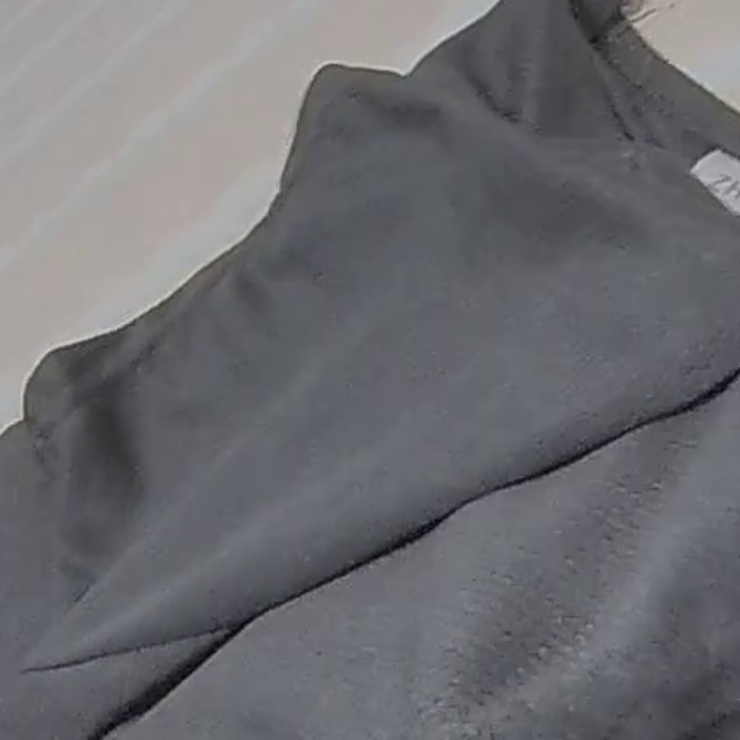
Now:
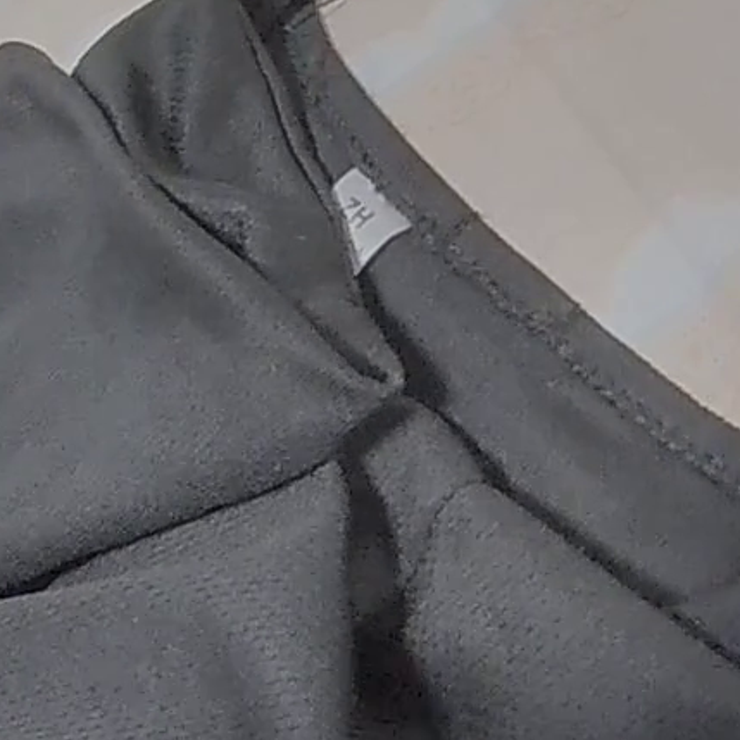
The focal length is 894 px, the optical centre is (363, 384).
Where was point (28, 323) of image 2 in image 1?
[398, 313]
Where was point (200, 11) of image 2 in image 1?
[533, 22]
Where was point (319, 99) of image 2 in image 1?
[658, 97]
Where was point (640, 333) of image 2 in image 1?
out of view
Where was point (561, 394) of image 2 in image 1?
out of view
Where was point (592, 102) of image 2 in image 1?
out of view
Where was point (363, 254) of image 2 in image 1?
out of view
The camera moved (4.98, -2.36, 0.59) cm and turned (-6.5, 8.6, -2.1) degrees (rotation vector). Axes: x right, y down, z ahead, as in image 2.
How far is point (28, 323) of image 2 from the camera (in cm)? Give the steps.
Match in image 1: (398, 313)
Lens distortion: too large to triangulate
Depth ~ 17.8 cm
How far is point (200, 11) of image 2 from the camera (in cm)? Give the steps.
Match in image 1: (533, 22)
Lens distortion: too large to triangulate
Depth ~ 18.2 cm
